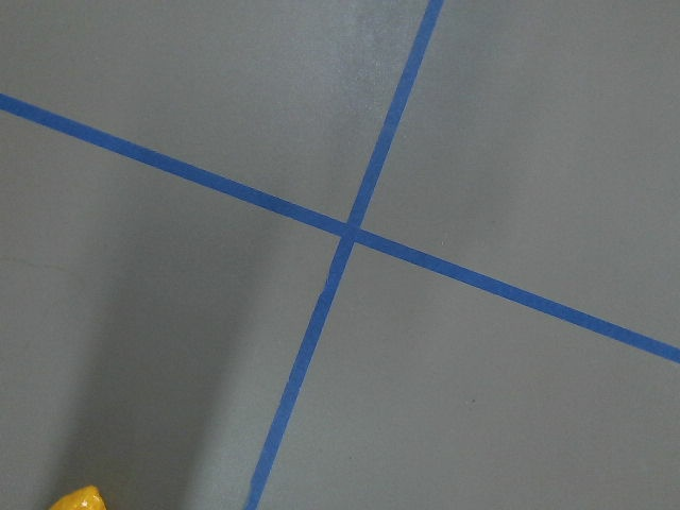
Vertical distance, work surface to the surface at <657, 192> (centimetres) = 0.0
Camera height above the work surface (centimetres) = 33.3
